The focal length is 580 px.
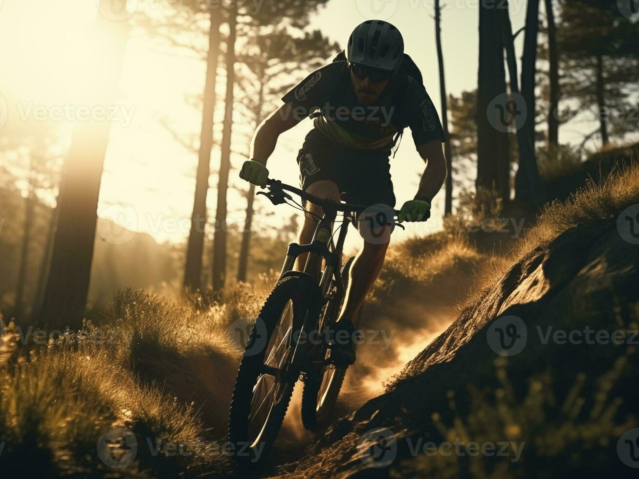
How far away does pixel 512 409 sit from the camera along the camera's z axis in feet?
8.59

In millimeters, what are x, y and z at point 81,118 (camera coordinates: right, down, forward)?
(-3306, -1688, 8273)

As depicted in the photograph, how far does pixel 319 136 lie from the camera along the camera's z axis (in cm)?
476

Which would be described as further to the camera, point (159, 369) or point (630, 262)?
point (159, 369)

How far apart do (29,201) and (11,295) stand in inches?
839

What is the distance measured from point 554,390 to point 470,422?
0.67 m

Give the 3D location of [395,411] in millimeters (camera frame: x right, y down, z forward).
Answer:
(498, 1127, 3784)

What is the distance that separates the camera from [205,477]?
12.3ft

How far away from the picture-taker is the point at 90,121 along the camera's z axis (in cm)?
828

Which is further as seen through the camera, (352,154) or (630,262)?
(352,154)

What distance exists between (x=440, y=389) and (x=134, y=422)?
2144mm

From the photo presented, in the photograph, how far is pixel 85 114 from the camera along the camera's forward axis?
8.25 meters

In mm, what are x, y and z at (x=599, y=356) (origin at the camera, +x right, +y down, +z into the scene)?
(1446, 602, 2926)

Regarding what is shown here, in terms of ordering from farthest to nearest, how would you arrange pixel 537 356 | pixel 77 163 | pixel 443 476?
pixel 77 163 → pixel 537 356 → pixel 443 476

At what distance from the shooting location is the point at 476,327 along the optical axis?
14.8ft

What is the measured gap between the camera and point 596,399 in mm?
2601

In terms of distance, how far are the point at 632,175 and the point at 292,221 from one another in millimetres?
28702

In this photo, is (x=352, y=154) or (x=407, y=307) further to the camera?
(x=407, y=307)

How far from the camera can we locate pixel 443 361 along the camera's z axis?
422 centimetres

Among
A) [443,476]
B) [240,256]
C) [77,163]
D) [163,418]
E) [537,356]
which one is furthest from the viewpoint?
[240,256]

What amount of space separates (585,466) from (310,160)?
121 inches

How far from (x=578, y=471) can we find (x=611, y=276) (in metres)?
1.39

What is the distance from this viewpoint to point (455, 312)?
7.25 meters
